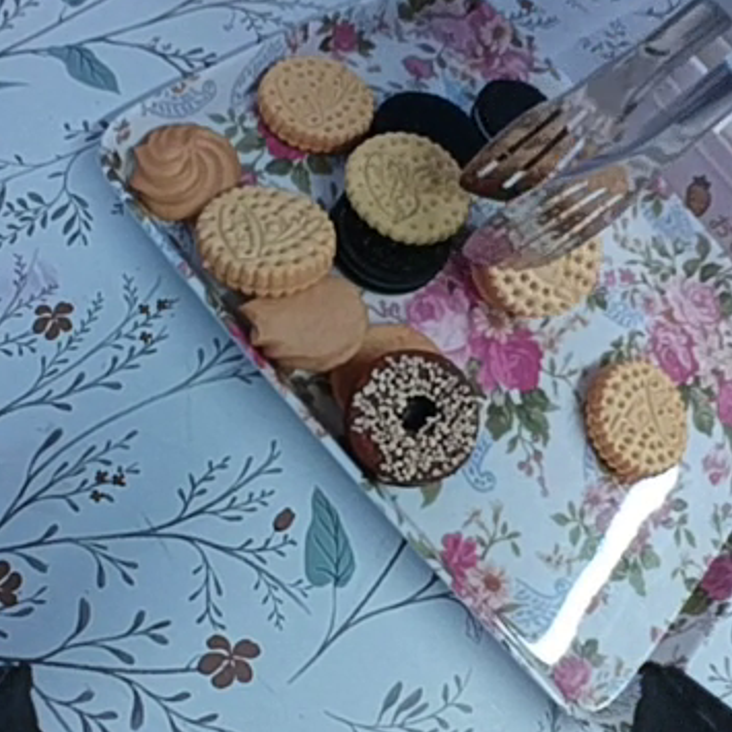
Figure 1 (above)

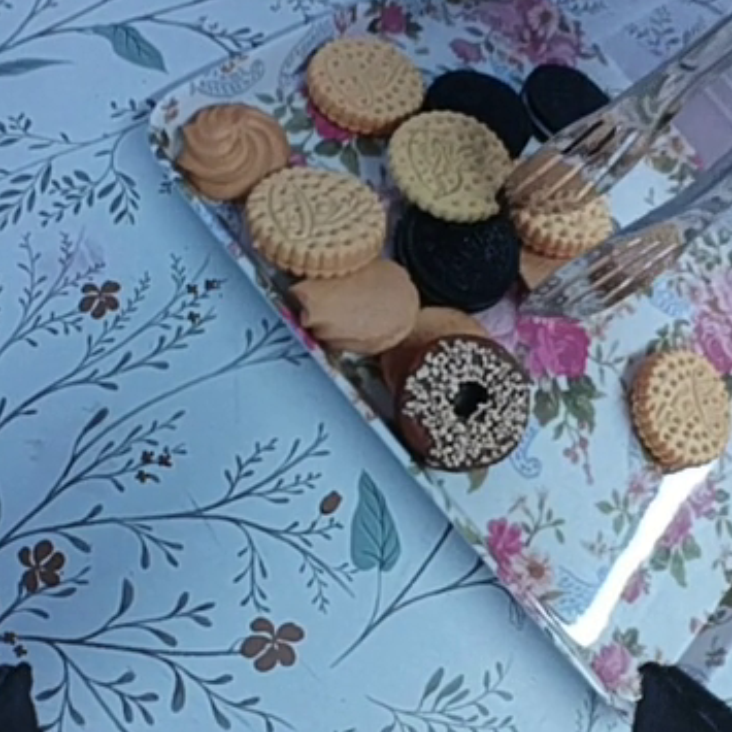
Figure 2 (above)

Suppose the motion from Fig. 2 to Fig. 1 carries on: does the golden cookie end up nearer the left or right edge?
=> left
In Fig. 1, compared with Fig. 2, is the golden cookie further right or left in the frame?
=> left
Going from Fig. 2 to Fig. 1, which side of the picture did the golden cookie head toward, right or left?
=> left
